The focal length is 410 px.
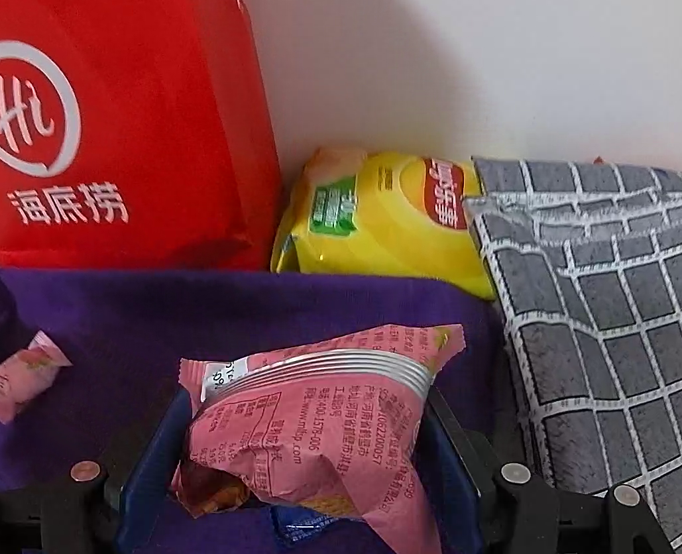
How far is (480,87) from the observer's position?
258mm

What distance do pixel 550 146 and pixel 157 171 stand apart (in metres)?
0.286

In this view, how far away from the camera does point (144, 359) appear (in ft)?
0.726

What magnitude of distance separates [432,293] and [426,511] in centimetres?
15.0

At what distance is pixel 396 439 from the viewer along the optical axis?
81 mm

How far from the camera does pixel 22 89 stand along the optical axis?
0.451ft

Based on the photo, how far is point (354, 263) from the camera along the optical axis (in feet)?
0.770

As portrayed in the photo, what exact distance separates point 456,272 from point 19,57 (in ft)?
0.853

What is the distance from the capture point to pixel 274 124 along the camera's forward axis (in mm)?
282

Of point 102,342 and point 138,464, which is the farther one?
point 102,342

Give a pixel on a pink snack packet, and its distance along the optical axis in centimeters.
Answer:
[326, 433], 7.9 centimeters

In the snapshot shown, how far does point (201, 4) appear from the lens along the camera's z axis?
0.417 feet

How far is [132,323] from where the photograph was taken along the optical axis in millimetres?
235

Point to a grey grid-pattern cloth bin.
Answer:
(657,333)

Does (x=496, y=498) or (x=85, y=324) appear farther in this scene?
(x=85, y=324)

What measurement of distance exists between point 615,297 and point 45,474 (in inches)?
14.01

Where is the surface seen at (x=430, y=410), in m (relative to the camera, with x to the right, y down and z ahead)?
(0.022, 0.032, 0.095)

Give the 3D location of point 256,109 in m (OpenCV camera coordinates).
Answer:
(-0.049, -0.103, 0.231)

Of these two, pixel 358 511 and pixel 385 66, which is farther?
pixel 385 66

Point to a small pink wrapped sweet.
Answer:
[21, 376]
